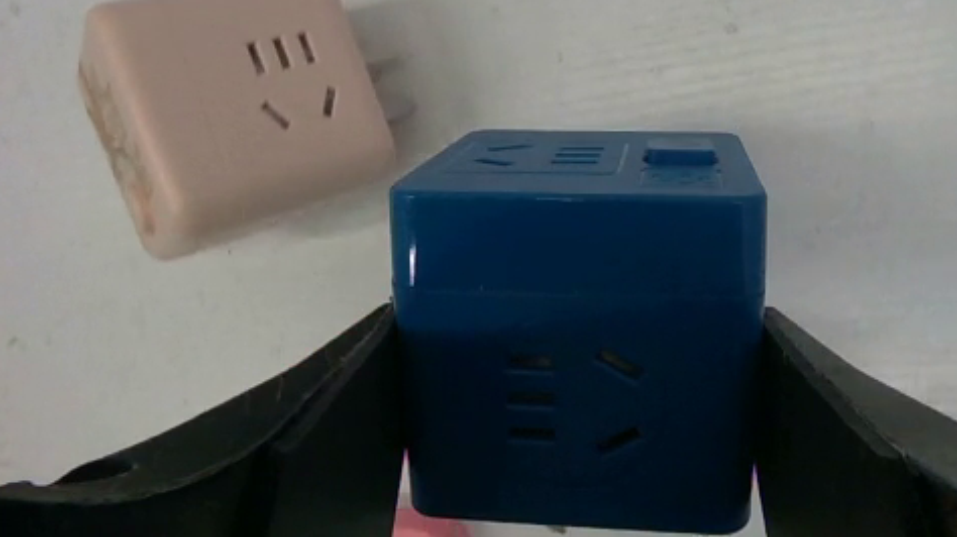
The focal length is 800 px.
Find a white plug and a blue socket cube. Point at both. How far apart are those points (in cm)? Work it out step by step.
White plug: at (233, 101), depth ≈ 18.1 cm
Blue socket cube: at (578, 273), depth ≈ 12.0 cm
Offset in the image plane ≈ 8.7 cm
Depth offset = 18.1 - 12.0 = 6.1 cm
Distance = √(offset in the image plane² + depth offset²) = √(8.7² + 6.1²) = 10.6 cm
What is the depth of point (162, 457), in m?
0.079
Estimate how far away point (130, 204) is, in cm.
19.6
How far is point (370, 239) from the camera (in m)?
0.249
